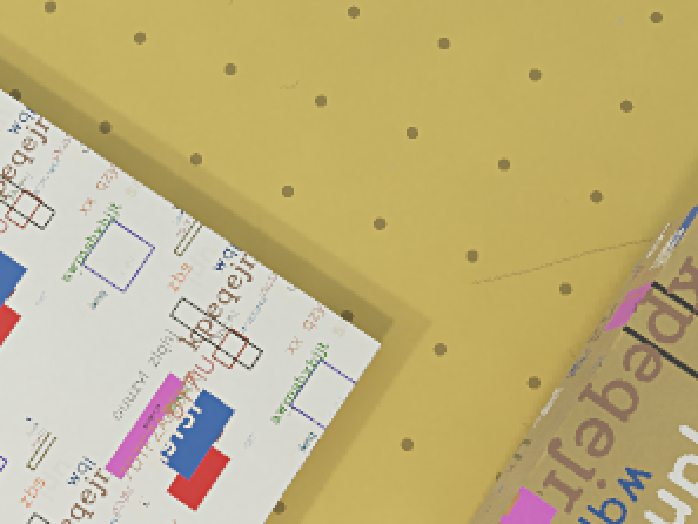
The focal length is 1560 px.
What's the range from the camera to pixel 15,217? 0.457 m
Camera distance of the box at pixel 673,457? 0.385 m
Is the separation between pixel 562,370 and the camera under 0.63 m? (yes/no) yes
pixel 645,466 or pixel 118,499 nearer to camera pixel 645,466
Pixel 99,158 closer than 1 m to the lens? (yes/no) yes
